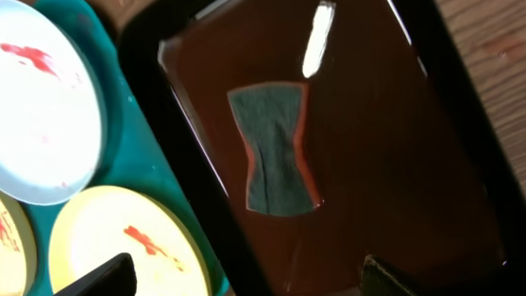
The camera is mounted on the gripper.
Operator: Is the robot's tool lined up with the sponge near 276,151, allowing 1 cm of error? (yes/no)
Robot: no
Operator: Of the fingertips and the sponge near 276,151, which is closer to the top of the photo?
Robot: the sponge near 276,151
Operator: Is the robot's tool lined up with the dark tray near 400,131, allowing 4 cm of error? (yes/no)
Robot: no
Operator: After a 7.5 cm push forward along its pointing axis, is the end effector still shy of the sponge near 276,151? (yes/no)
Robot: yes
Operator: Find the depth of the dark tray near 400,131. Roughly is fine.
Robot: 20 cm
